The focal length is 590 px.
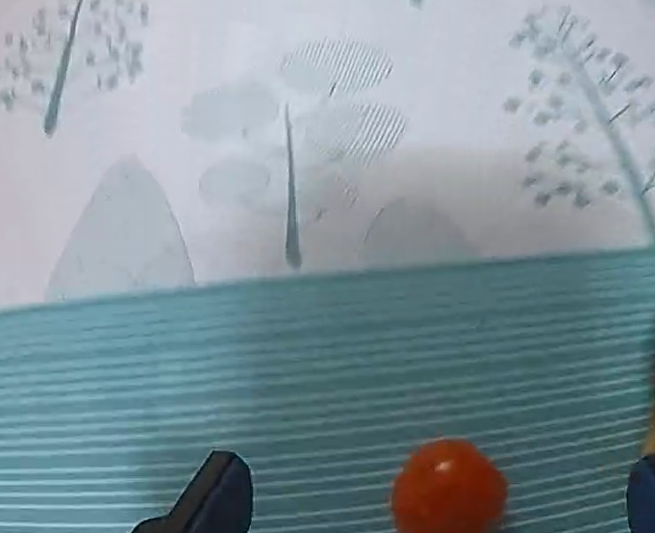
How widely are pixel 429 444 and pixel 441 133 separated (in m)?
0.12

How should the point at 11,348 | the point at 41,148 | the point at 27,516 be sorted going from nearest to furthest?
1. the point at 27,516
2. the point at 11,348
3. the point at 41,148

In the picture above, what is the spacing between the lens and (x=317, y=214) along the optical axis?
195 mm

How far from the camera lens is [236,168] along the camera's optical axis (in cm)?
20.5

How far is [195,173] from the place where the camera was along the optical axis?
205 mm

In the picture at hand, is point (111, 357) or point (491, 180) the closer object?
point (111, 357)

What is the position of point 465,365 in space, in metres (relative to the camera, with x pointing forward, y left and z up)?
(0.170, -0.040, -0.029)

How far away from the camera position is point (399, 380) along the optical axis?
16.8cm

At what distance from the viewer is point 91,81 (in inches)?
9.05

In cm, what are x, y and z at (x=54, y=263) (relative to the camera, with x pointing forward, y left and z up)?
(19.1, 9.6, 0.2)

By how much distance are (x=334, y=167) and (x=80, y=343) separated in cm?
10.3

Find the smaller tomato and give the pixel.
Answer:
(448, 495)

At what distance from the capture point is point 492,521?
0.14m

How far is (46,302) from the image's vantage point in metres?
0.18

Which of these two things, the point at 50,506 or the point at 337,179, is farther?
the point at 337,179

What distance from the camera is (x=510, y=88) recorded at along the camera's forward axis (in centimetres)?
21.9

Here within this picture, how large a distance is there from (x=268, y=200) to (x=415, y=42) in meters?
0.10

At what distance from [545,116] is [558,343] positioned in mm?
93
